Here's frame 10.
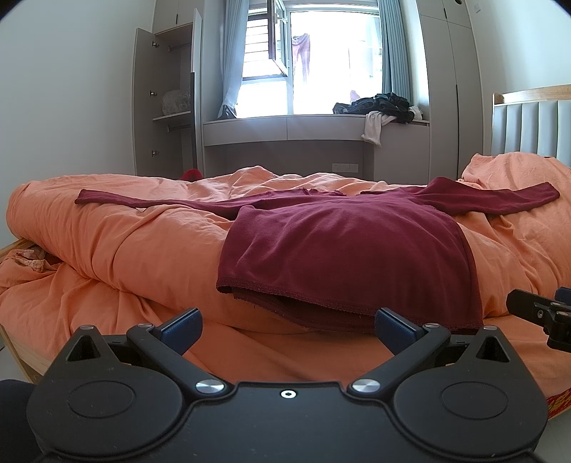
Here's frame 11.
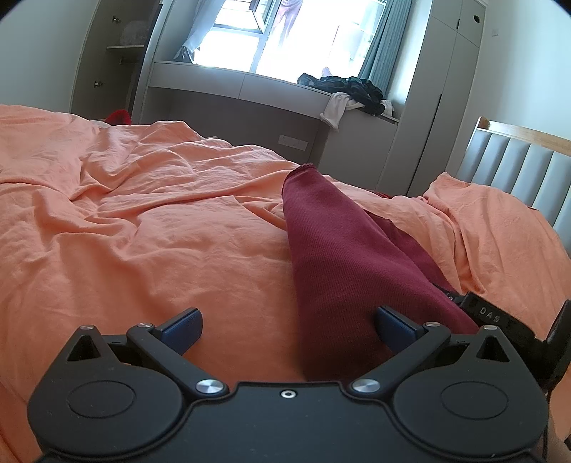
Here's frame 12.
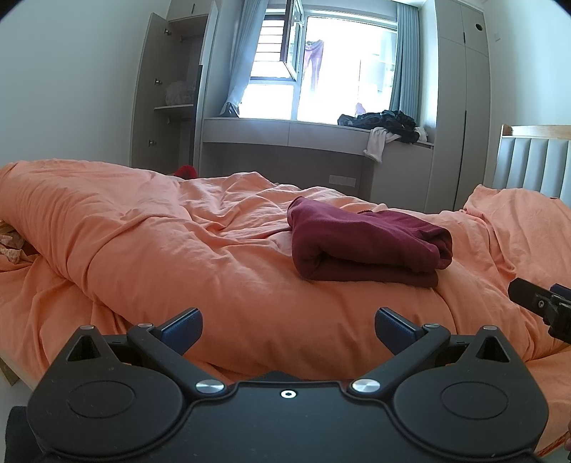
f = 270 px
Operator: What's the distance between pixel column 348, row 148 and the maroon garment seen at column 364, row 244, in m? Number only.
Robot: 1.80
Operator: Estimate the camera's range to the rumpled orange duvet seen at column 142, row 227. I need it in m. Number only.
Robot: 0.35
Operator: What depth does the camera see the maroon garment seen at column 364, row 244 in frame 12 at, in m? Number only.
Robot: 0.29
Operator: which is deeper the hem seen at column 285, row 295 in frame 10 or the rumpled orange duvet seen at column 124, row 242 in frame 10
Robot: rumpled orange duvet
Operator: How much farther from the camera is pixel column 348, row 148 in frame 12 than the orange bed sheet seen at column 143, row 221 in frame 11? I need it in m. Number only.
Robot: 1.65
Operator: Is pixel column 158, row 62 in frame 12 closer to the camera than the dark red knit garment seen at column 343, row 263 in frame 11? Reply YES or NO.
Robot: NO
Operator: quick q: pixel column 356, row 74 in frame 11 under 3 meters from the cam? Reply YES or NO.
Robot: YES
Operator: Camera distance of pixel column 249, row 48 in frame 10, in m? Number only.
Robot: 2.27
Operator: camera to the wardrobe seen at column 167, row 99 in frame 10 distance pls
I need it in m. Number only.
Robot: 2.02
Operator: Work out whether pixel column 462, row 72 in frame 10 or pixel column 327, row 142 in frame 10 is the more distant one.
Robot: pixel column 327, row 142 in frame 10
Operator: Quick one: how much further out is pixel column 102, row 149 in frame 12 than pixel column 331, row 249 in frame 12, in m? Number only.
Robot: 1.17
